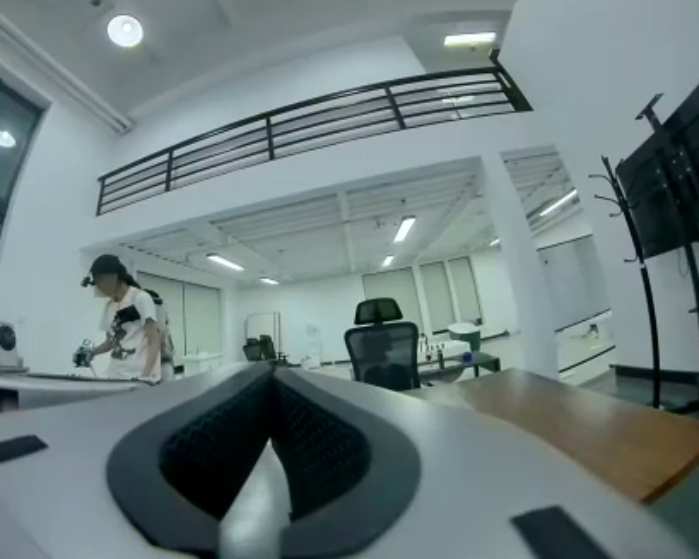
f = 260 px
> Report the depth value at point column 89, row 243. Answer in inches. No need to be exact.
It's roughly 96 inches from the lens.
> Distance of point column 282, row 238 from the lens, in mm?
It's roughly 4048 millimetres from the lens.
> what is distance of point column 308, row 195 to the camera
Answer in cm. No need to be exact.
The depth is 243 centimetres.
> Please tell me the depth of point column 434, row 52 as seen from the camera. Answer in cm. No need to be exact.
Roughly 368 centimetres.
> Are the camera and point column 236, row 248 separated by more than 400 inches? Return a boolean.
false
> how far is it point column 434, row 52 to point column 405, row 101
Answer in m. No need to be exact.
I'd say 2.47 metres.
